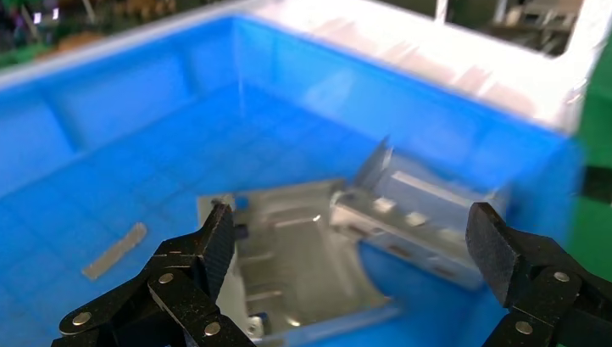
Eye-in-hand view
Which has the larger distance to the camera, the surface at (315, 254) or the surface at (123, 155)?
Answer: The surface at (123, 155).
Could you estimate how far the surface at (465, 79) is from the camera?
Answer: 0.499 m.
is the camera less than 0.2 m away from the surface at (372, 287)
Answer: No.
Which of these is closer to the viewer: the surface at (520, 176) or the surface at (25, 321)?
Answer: The surface at (25, 321).
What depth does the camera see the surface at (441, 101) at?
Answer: 0.329 m.
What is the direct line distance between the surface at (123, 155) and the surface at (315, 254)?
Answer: 0.220 m.
